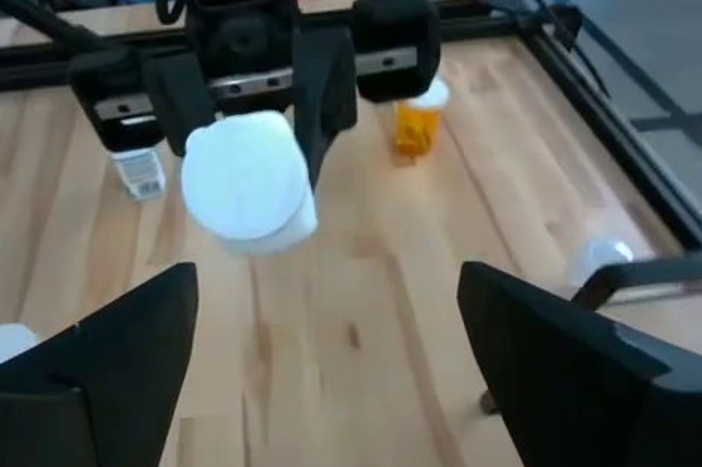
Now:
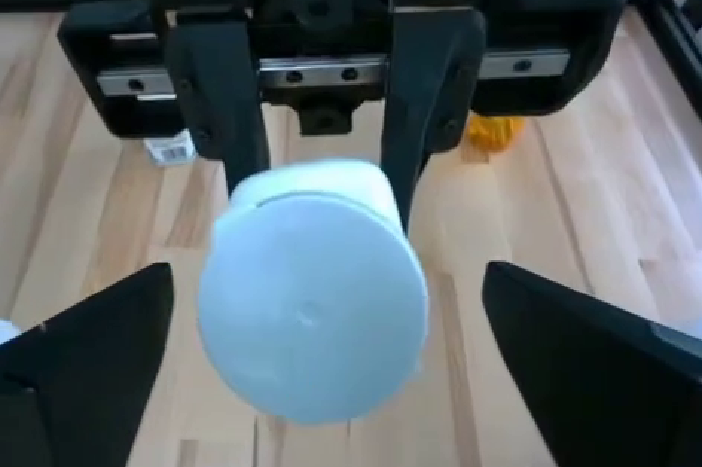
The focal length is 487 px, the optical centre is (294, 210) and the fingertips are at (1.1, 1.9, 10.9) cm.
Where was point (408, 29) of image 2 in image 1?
[302, 44]
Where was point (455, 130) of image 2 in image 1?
[348, 110]
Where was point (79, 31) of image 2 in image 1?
[80, 73]
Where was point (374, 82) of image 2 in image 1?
[289, 86]
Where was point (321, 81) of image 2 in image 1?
[254, 89]
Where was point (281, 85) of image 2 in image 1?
[227, 96]
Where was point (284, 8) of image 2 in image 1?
[221, 42]
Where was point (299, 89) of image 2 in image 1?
[240, 98]
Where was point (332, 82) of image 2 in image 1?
[261, 89]
